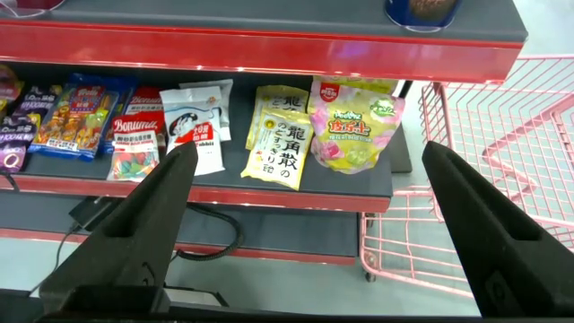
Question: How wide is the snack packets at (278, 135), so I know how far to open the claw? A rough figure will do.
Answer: 5 inches

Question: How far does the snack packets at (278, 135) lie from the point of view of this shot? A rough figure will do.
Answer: 27 inches

